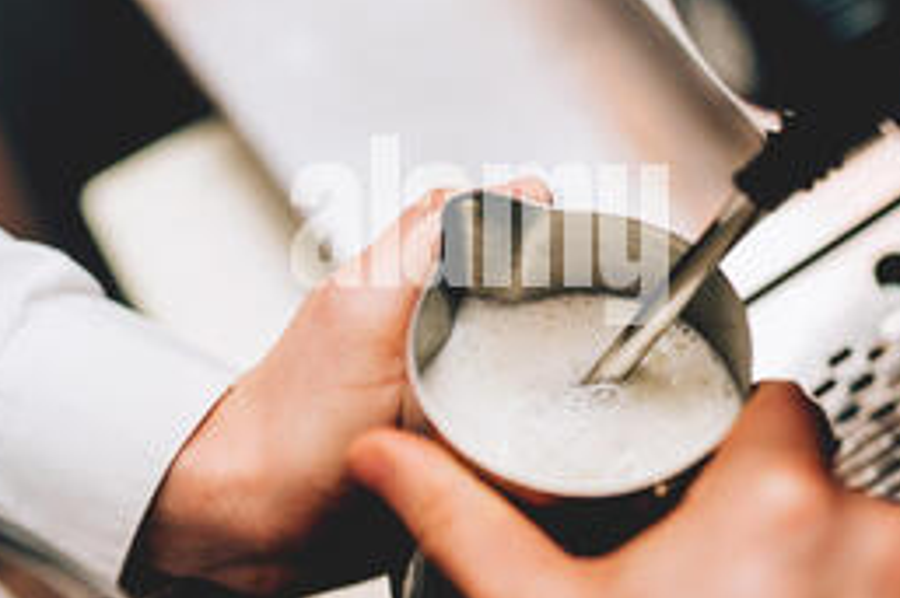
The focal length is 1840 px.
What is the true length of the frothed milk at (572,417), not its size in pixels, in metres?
around 0.085 metres
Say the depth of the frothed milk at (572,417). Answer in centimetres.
It's roughly 49.5 centimetres from the lens.
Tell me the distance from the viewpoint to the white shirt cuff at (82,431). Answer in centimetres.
The camera is 61.4 centimetres from the white shirt cuff at (82,431).
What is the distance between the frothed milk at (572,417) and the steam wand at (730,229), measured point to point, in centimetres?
Somewhere around 7.5 centimetres.
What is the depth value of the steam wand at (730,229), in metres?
The camera is 0.453 metres from the steam wand at (730,229).
